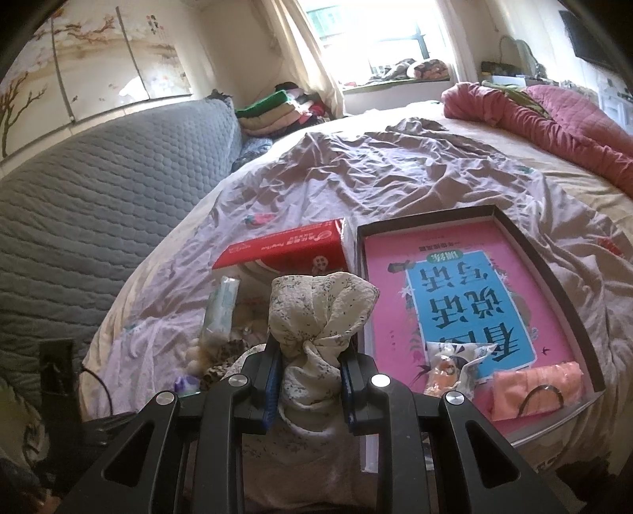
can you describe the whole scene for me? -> it's a bedroom with a bed covered in a rumpled light purple sheet, with a grey quilted headboard on the left and a bright window at the back. a black gripper in front holds a patterned cloth, and near it are a red box and a dark-rimmed tray with a pink and blue design and a couple of small packets. there's also a stack of folded clothes by the headboard and a pink blanket on the far right.
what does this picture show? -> a black gripper is holding a bunched-up pale patterned cloth over a messy bed with a red box and a pink and blue tray on it.
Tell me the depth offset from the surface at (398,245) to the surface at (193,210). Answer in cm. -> Depth difference is 53.6 cm.
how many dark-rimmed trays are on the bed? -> there's one.
